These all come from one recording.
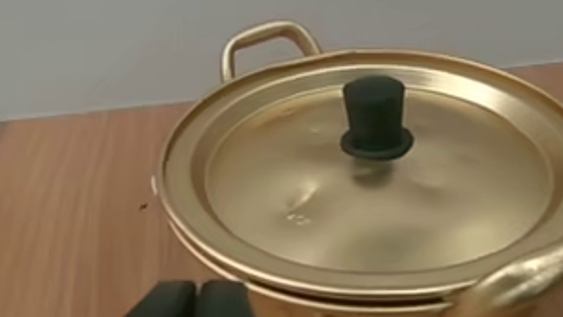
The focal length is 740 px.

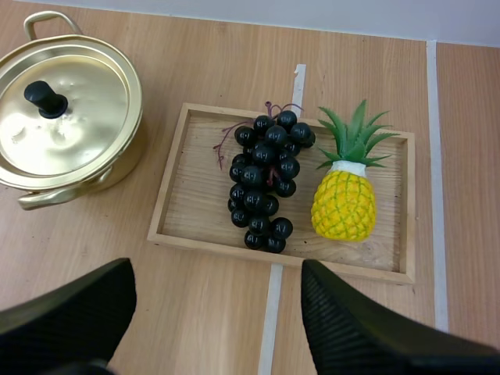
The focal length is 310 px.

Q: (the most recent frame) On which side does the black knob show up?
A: Left
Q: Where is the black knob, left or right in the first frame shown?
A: Right
